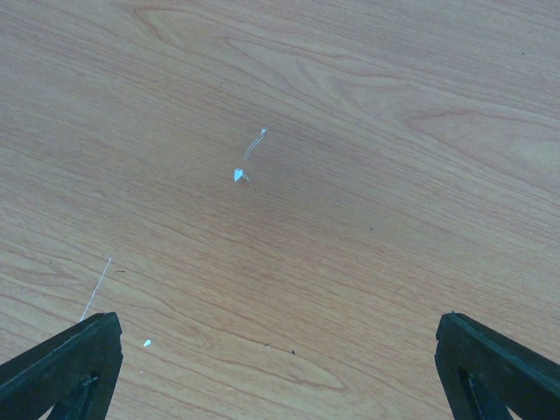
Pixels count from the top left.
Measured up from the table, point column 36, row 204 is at zero centimetres.
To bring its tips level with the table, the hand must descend ten centimetres.
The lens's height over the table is twenty centimetres.
